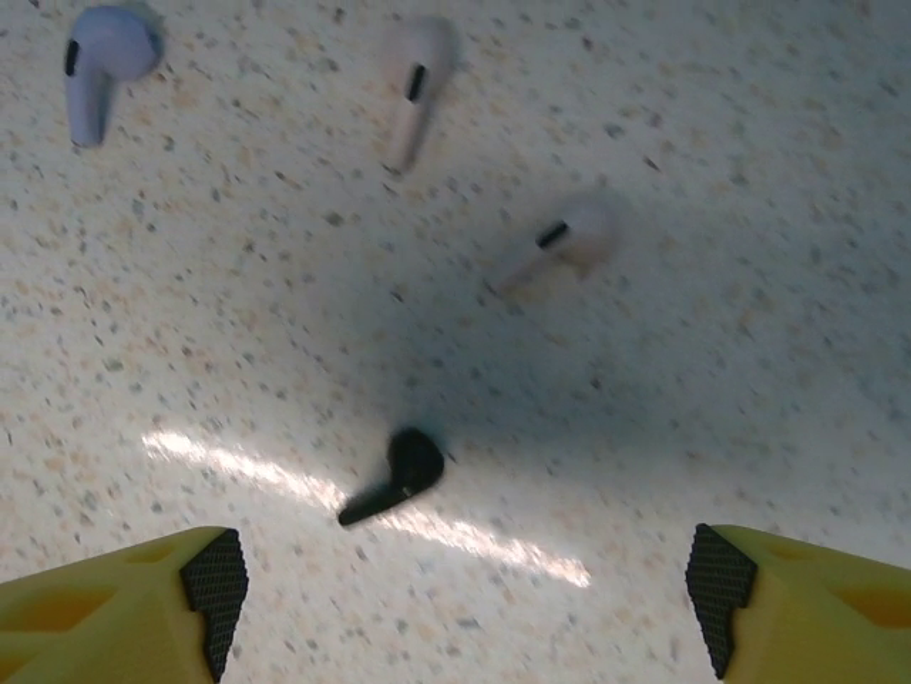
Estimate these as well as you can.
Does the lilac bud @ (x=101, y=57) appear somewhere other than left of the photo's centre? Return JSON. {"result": "no"}
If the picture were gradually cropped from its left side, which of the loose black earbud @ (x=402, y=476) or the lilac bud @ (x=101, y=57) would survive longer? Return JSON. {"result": "the loose black earbud"}
